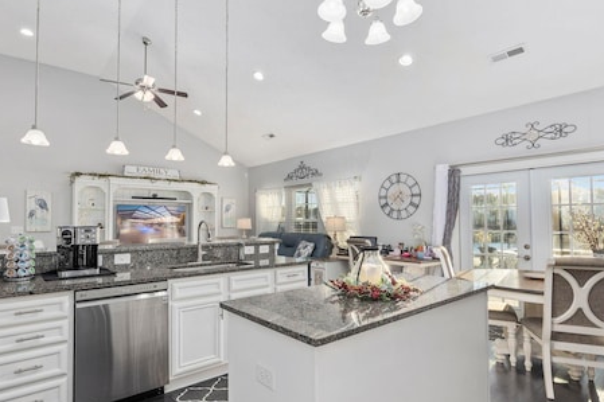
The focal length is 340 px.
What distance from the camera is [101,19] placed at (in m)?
4.80

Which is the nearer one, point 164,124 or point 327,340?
point 327,340

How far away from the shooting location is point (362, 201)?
20.2 ft

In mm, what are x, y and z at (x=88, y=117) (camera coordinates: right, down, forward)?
(-4101, -1570, 6329)

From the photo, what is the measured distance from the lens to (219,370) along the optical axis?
280cm

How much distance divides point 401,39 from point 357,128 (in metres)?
1.97

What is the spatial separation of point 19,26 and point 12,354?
203 inches

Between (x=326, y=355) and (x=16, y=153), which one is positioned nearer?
(x=326, y=355)

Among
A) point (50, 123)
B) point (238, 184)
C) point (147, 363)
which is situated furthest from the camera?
point (238, 184)

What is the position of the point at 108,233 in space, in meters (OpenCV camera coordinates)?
(-3.74, 0.63, 6.20)

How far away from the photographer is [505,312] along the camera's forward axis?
10.6ft

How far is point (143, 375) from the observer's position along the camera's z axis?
228 centimetres

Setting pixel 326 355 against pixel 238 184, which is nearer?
pixel 326 355

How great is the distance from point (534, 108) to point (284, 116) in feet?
11.4

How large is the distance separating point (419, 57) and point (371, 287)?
335cm

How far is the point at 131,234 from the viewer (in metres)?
6.64

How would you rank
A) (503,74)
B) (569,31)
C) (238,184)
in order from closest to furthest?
(569,31) → (503,74) → (238,184)

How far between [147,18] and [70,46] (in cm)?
174

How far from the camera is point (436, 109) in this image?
16.3 feet

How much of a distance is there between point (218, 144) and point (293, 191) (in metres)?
2.10

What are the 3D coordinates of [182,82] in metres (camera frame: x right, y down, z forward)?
(-2.15, -2.06, 6.08)

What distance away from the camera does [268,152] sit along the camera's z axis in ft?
25.0

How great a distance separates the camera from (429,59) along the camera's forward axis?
13.7 ft
